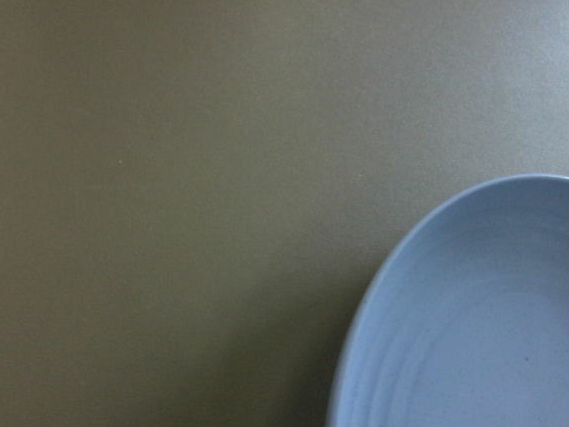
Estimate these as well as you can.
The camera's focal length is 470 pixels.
Measured from the camera, the surface at (x=329, y=231) sits behind the surface at (x=55, y=153) by 27 mm.
Looking through the camera, the surface at (x=355, y=204) is about 191 mm away.
The picture puts the surface at (x=3, y=376) at a depth of 136 mm.
The 3D distance between the surface at (x=329, y=231) and the surface at (x=55, y=153) comes to 101 mm.
From the look of it, the surface at (x=453, y=243) is 189 mm from the camera.
From the lens, the surface at (x=59, y=240) is about 150 mm away.
